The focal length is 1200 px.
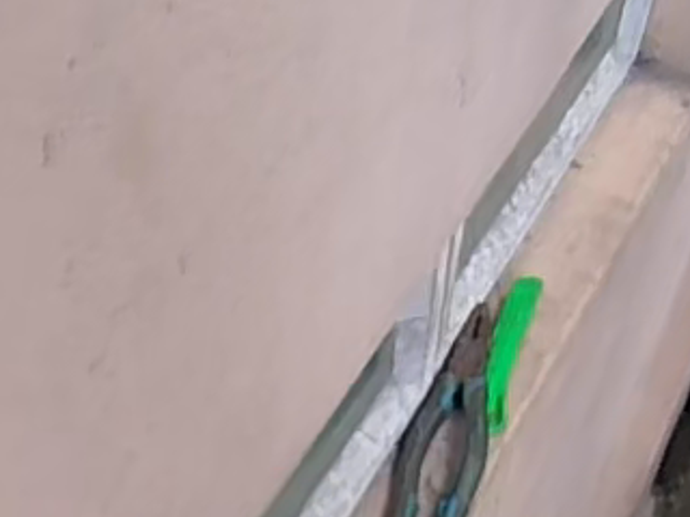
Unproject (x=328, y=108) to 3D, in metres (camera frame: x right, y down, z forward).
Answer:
(-0.004, -0.038, 0.300)

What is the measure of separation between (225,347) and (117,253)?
79 mm

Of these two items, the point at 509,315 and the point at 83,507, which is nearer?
the point at 83,507

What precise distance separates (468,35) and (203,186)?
0.161 meters

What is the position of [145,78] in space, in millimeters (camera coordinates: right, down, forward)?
(-36, -32, 215)

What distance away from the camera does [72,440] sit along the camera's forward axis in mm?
245

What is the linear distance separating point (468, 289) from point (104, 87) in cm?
74.5

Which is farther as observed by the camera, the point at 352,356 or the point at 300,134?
the point at 352,356

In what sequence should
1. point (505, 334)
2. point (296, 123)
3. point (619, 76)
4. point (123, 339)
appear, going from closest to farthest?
point (123, 339), point (296, 123), point (505, 334), point (619, 76)

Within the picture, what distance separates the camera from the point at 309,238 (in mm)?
327

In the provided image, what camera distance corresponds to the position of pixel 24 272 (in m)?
0.203

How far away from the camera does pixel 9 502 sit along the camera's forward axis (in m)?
0.231

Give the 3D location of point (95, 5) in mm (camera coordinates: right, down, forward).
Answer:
(-40, -41, 193)

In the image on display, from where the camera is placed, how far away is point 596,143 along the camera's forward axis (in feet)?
3.603

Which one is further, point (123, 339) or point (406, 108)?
point (406, 108)

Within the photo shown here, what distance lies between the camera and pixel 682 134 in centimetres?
112.2

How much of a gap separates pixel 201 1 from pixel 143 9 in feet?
0.065

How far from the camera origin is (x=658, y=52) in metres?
1.145

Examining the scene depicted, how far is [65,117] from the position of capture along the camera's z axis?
0.197 metres

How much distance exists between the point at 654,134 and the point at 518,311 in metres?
0.282

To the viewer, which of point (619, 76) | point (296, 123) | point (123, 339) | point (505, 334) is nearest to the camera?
point (123, 339)

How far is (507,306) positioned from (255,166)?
682 mm

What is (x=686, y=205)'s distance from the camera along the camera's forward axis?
1.746 m
